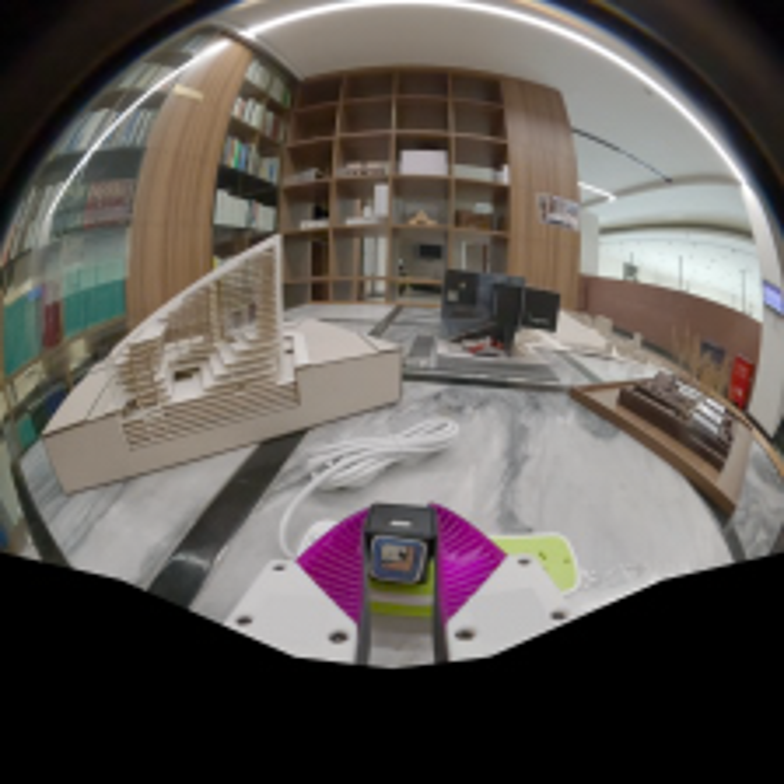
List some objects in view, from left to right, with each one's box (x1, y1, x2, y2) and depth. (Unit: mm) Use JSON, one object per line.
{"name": "wooden architectural model", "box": [46, 238, 402, 494], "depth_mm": 336}
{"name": "white coiled cable", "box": [280, 416, 458, 556], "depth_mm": 296}
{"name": "lime green power strip", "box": [368, 536, 581, 616], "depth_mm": 176}
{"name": "white box", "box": [399, 150, 448, 175], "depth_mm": 2376}

